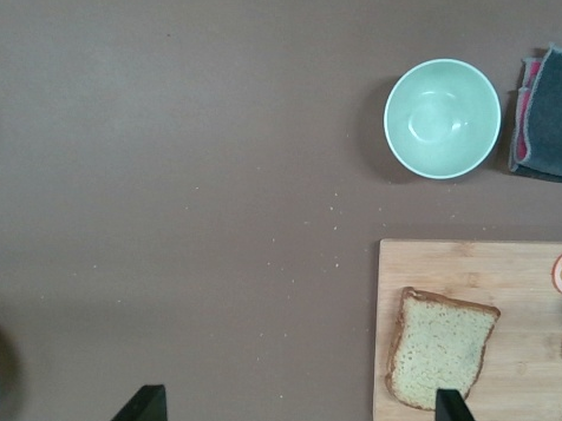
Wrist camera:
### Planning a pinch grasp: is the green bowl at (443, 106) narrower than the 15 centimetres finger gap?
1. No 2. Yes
2

